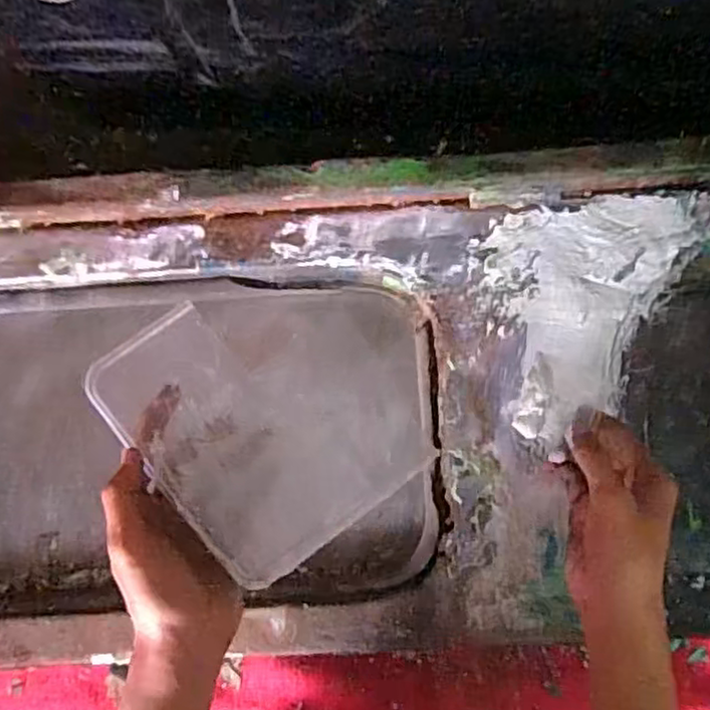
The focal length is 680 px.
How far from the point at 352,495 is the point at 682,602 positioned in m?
0.303

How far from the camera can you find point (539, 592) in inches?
20.63

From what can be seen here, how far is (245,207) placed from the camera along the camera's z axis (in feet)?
1.844

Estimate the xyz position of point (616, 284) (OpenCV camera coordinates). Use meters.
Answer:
(0.205, -0.052, 0.544)

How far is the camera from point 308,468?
43.0 centimetres

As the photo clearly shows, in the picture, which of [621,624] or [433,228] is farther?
[433,228]

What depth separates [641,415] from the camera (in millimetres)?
537

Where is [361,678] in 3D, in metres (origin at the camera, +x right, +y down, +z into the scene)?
(0.005, 0.297, 0.583)

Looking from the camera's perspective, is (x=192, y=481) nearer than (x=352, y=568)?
Yes

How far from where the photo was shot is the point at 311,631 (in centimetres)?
53.0

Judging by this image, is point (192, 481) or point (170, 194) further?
point (170, 194)

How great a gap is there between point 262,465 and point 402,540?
0.172m

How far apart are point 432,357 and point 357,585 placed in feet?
0.642

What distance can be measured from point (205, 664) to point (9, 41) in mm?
412

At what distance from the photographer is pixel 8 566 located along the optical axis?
567 millimetres

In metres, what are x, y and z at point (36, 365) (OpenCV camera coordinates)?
(-0.258, 0.013, 0.583)

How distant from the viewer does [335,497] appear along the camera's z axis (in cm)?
43.1

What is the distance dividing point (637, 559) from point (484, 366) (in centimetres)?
20.3

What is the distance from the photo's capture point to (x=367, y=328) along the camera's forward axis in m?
0.567

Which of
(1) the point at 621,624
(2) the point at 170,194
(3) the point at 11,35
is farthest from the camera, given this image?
(2) the point at 170,194

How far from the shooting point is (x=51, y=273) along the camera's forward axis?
22.36 inches

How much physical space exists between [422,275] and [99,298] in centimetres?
25.5

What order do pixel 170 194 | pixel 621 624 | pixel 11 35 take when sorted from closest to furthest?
1. pixel 621 624
2. pixel 11 35
3. pixel 170 194
